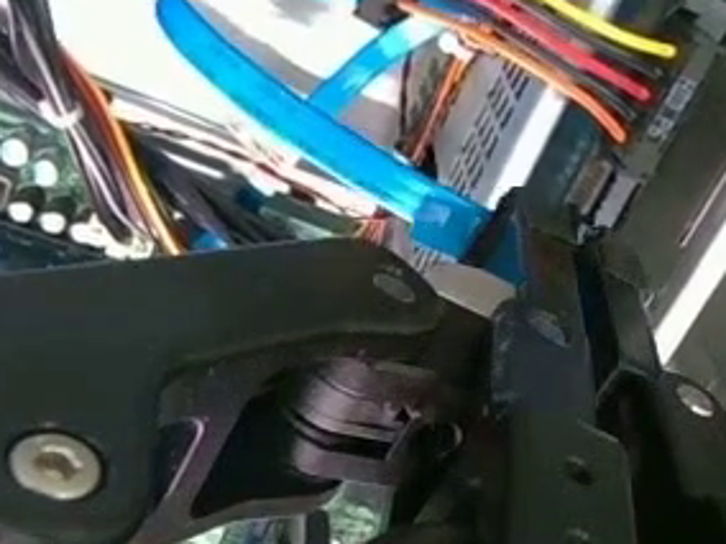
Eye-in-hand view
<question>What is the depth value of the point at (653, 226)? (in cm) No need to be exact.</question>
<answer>17 centimeters</answer>
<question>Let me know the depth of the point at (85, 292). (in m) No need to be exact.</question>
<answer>0.09 meters</answer>
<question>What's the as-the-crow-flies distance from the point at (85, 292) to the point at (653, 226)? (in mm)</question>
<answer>113 millimeters</answer>
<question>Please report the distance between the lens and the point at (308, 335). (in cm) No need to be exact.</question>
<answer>10 centimeters</answer>
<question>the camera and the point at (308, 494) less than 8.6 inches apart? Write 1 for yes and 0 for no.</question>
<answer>1</answer>
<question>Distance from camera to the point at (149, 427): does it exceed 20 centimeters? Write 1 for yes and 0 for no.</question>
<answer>0</answer>
